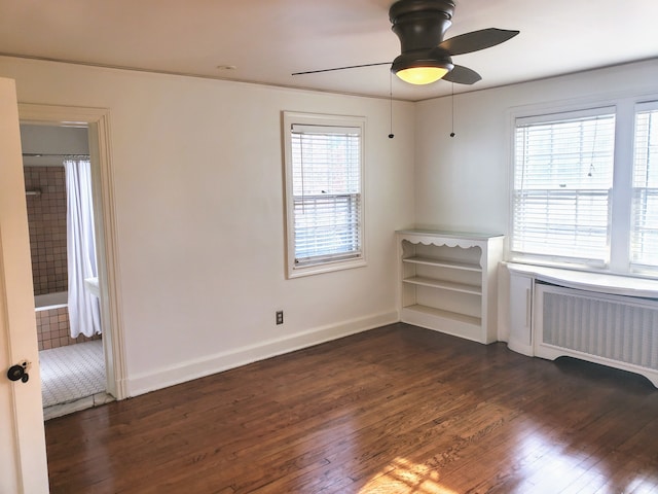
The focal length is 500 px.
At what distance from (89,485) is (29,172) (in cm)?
391

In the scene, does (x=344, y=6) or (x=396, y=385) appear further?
(x=396, y=385)

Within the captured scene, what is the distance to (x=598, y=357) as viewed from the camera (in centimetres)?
401

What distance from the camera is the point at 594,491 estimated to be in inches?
99.0

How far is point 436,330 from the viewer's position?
17.2 feet

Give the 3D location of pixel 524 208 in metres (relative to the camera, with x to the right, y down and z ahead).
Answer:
(1.85, -0.36, 4.71)

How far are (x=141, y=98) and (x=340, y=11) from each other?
1859 millimetres

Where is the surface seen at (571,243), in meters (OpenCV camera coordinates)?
(2.14, -0.03, 4.40)

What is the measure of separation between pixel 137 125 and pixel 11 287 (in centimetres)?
201

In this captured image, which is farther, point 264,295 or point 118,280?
point 264,295

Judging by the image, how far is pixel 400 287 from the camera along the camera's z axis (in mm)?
5578

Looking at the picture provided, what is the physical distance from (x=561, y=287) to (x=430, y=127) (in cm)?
225

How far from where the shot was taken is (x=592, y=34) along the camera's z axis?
301 cm

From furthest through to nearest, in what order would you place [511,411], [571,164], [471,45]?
[571,164]
[511,411]
[471,45]

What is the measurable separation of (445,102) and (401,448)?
12.0 ft

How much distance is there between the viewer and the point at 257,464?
2818 mm

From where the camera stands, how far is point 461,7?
2477 mm

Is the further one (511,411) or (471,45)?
(511,411)

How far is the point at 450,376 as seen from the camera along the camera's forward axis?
4035 millimetres

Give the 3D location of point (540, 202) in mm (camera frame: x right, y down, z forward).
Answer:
(1947, -412, 4586)

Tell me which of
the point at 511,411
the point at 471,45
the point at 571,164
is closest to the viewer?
the point at 471,45

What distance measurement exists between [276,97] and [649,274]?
3.40 meters

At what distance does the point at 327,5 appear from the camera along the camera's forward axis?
2.41 meters
